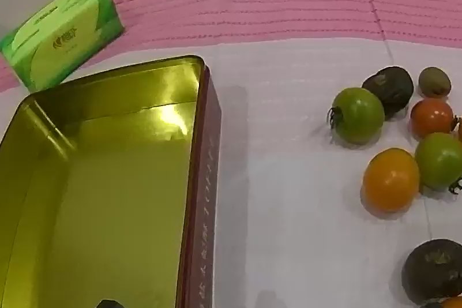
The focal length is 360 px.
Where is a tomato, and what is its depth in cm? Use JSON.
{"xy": [390, 176], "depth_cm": 19.3}
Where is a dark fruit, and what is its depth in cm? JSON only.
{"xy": [439, 267], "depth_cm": 16.7}
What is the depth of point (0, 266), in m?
0.214
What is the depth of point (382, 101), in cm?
23.2
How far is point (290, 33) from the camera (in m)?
0.308
